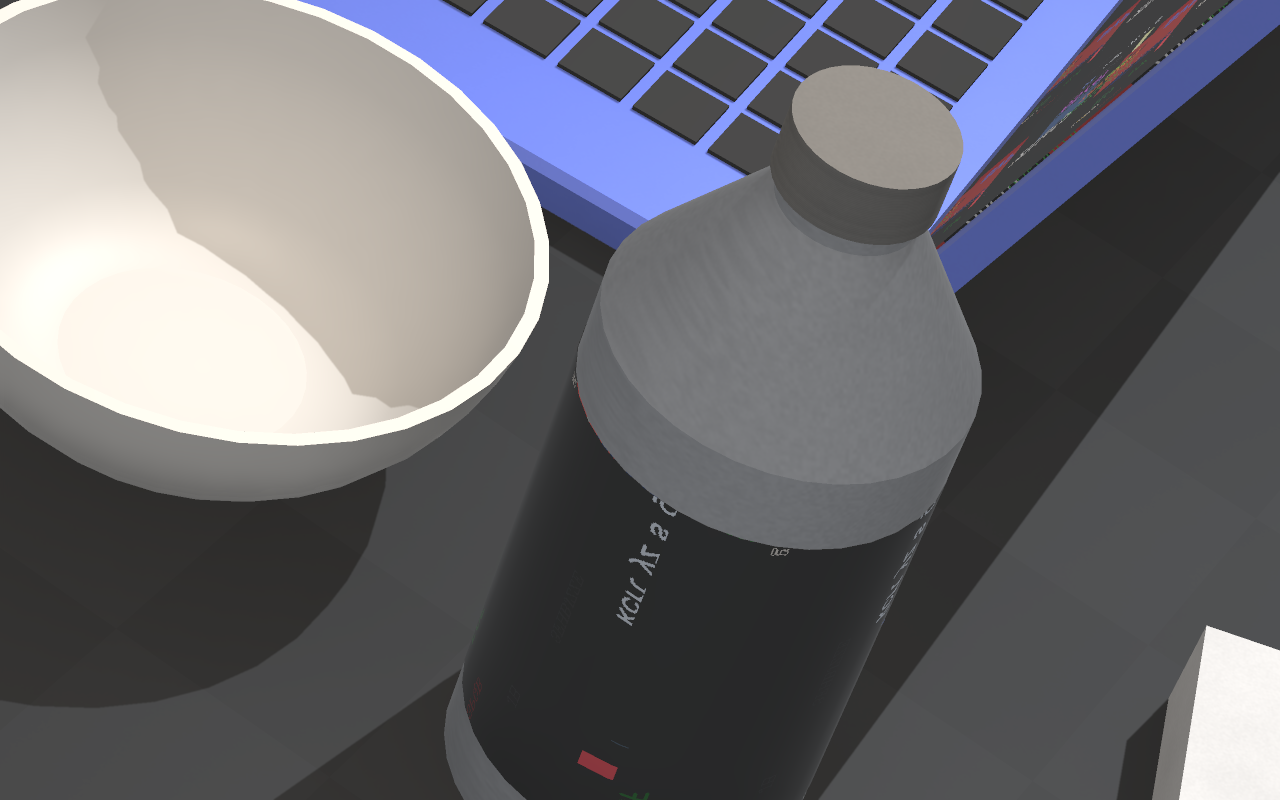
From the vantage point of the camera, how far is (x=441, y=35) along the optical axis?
1029mm

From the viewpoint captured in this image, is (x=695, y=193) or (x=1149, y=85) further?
(x=695, y=193)

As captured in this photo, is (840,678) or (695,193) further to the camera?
(695,193)

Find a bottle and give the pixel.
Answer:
[731, 474]

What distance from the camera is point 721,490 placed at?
2.672 ft

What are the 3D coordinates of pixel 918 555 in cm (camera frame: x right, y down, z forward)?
(5.7, 3.2, 97.4)

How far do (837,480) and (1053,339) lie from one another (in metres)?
0.228

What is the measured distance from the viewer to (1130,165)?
1080mm

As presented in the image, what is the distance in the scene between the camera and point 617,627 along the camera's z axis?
844mm

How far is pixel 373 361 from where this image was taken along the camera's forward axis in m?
0.960

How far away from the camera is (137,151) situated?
38.29 inches

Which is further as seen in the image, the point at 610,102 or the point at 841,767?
the point at 610,102

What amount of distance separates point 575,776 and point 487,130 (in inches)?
5.96

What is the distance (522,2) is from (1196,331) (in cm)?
16.4

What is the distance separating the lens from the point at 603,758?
2.835ft

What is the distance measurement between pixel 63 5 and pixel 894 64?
204 mm

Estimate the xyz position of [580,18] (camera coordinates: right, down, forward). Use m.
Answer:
(-0.013, -0.083, 1.046)

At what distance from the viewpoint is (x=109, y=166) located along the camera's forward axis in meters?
0.970
